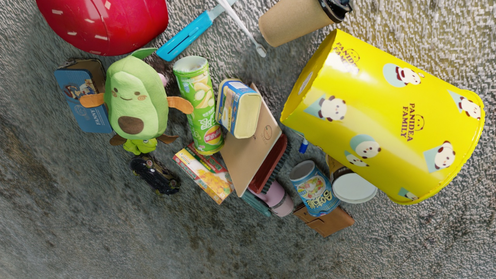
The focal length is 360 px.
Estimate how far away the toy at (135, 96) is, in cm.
71.8
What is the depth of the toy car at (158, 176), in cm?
95.9
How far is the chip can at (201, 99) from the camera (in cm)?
76.3
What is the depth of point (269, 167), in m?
0.771
